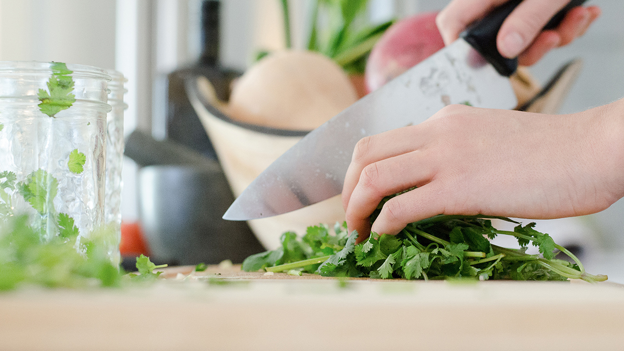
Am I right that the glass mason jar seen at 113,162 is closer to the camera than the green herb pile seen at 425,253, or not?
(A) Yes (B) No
B
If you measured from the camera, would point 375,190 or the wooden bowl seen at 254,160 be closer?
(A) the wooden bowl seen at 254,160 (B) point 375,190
B
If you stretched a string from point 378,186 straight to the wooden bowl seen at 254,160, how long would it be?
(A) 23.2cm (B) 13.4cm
A
